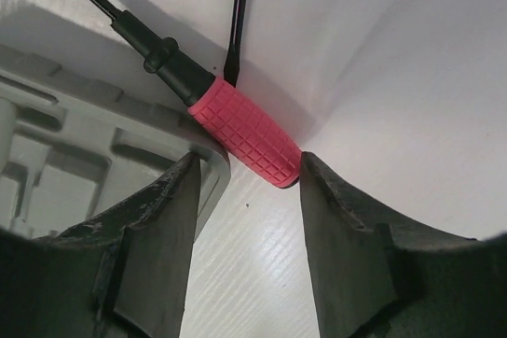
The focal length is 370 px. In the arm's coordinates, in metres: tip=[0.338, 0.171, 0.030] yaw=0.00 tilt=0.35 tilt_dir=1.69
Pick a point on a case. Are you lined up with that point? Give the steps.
Case: pixel (55, 126)
Spot straight below the gripper: (249, 150)
Error right in the picture ≈ -0.087 m
Error up in the picture ≈ 0.004 m
Picture right, in the arm's axes = (cos(yaw), sin(yaw)) = (cos(0.00), sin(0.00)) = (1.000, 0.000)
Picture up, in the arm's axes = (-sin(yaw), cos(yaw)) = (0.000, 1.000)
Move = error right × picture right + error up × picture up = -0.087 × (1.000, 0.000) + 0.004 × (0.000, 1.000) = (-0.087, 0.004) m
Goal = tip + move = (0.338, 0.171) + (-0.087, 0.004) = (0.251, 0.175) m
Length of the move = √((-0.087)² + 0.004²) = 0.087 m
Lined up (within 0.02 m)? 0.087 ≥ 0.02, so no
